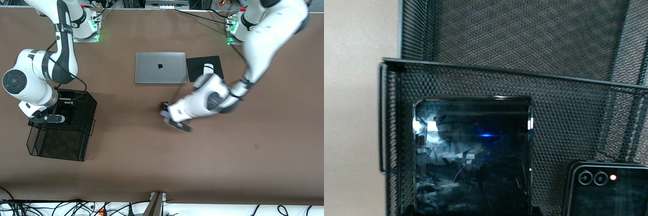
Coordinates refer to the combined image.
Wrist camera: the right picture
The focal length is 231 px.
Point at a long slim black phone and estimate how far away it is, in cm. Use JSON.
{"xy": [472, 151], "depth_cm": 14.5}
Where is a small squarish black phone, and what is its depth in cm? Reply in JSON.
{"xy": [607, 205], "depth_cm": 20.3}
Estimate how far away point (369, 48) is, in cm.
28.9
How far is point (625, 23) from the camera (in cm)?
29.9
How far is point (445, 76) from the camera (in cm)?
18.0
